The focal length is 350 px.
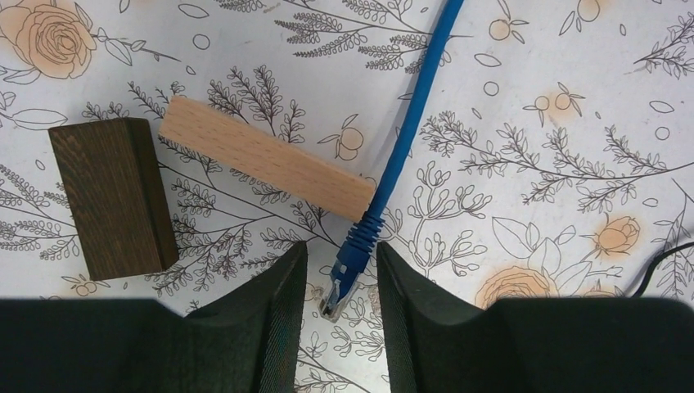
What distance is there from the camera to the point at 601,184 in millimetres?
153

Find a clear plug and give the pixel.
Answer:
(340, 286)

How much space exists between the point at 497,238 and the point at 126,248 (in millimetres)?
153

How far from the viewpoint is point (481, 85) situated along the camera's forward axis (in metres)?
0.14

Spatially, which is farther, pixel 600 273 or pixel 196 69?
pixel 600 273

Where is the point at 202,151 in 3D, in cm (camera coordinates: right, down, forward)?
(-5.0, -1.6, 11.9)

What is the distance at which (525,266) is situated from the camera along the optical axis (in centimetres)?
15.9

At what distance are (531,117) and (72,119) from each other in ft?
0.61

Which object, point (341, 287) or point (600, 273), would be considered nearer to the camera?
point (341, 287)

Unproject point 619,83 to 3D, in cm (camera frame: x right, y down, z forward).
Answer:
(11.4, -4.9, 14.6)

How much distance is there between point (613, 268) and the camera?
16.1cm

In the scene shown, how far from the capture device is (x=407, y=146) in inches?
5.59

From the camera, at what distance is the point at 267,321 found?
6.9cm

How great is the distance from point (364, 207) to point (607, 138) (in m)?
0.11

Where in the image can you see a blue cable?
(413, 115)

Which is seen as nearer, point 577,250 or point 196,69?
point 196,69

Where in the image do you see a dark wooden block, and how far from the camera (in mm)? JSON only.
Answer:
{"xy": [114, 196], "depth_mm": 131}

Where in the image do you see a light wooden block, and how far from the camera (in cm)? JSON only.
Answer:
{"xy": [266, 160], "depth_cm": 12.0}

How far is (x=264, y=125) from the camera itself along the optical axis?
142mm

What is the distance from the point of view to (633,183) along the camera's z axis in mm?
154

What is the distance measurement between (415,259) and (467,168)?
0.05 metres
